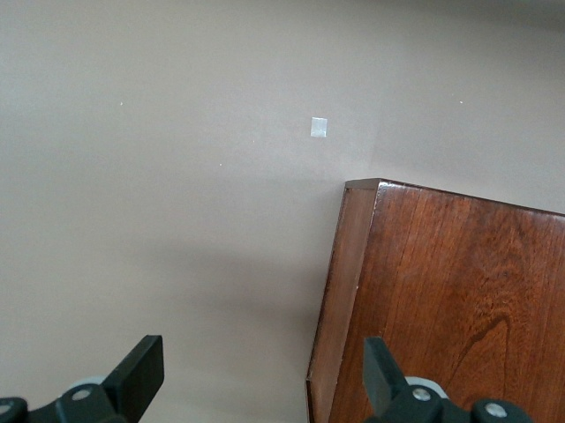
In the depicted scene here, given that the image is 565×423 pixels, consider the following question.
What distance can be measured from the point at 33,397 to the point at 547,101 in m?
0.973

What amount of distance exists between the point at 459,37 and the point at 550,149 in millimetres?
232

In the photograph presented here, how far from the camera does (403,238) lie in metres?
0.344

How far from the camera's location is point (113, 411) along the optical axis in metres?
0.105

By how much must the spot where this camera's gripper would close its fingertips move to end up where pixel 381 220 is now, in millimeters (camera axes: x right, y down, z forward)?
(107, -57, 179)

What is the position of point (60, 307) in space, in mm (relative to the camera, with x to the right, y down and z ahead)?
(-372, 152, 561)

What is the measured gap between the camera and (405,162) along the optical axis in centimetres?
54.7

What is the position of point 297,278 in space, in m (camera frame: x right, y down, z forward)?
(0.021, 0.102, 0.558)

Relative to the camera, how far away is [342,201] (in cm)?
54.1

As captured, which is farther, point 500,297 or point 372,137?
point 372,137

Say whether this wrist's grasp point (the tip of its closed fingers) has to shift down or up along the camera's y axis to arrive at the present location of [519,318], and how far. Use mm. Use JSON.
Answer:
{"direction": "down", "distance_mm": 45}

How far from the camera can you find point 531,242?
34.6 centimetres

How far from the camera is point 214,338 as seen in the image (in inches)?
22.24

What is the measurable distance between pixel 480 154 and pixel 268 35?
0.385 meters

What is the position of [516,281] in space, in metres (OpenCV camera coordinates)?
(0.238, 0.068, 0.349)

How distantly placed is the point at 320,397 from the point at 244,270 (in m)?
0.220

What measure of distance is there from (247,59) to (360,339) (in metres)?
0.433

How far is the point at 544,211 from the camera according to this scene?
345mm

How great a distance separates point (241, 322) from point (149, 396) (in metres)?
0.441

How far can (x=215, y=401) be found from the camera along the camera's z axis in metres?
0.574

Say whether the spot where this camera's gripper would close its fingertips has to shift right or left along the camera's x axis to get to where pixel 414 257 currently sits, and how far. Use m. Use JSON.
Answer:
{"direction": "right", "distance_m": 0.141}

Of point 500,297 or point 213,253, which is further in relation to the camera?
point 213,253

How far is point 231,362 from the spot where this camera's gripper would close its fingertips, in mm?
451

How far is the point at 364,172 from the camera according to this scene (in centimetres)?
54.7

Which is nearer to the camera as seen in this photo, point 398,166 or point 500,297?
point 500,297
